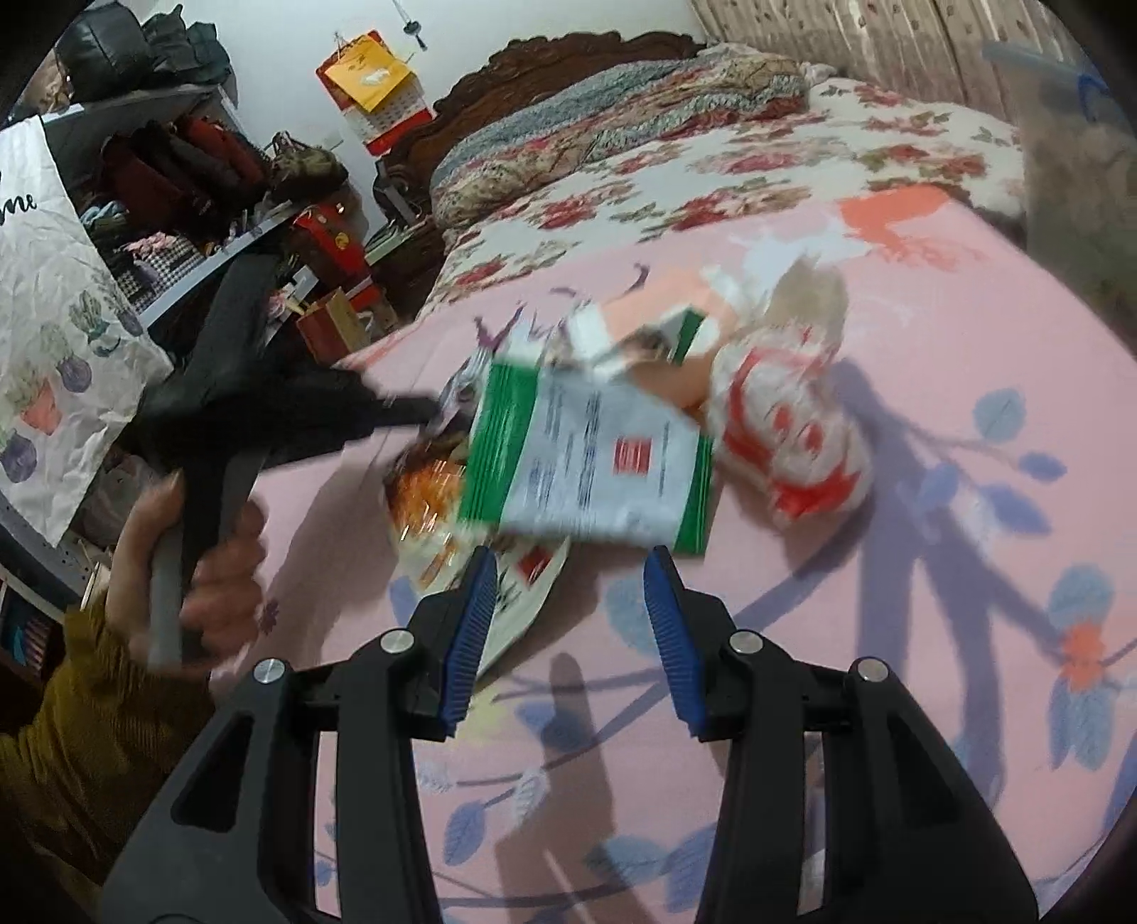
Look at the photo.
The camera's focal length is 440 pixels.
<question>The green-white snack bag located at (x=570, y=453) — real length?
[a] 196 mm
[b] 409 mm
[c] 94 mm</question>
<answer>[c]</answer>
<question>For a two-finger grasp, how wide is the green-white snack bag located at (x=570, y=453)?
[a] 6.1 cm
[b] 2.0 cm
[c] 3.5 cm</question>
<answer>[a]</answer>
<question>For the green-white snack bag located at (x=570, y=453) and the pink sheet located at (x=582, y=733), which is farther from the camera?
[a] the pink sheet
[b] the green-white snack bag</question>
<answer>[b]</answer>
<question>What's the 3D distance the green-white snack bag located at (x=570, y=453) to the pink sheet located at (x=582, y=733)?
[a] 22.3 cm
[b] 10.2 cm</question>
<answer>[b]</answer>
